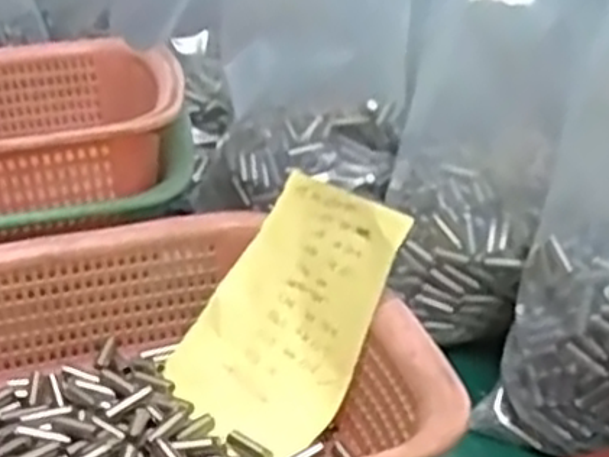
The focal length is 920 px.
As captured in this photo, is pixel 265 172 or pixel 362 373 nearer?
pixel 362 373

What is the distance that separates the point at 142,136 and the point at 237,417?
15.7cm

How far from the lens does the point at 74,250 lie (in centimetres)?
46.8

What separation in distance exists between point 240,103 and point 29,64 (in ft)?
0.576

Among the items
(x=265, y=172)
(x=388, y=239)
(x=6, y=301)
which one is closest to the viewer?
(x=388, y=239)

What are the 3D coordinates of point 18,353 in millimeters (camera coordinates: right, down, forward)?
(-150, 65, 466)

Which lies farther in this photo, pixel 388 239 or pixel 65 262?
pixel 65 262

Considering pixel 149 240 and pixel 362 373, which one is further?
pixel 149 240

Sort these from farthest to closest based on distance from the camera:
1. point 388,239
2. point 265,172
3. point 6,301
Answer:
1. point 265,172
2. point 6,301
3. point 388,239

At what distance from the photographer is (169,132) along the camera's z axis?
0.492 meters

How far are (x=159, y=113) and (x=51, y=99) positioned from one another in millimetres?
203

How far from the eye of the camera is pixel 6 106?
660 millimetres

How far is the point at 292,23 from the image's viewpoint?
0.555 metres

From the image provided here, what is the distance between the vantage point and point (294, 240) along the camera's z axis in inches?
18.57

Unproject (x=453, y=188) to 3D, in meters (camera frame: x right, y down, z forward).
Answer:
(0.076, -0.019, 0.495)

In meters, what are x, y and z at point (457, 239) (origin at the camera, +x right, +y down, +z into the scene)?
(0.077, 0.007, 0.479)

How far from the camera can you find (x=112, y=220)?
0.489m

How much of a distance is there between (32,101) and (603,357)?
436 mm

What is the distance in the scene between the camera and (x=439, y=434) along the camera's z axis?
0.334m

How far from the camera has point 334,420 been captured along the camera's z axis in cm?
41.8

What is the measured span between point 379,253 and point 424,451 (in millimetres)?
112

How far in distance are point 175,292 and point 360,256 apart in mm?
117

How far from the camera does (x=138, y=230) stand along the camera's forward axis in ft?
1.598
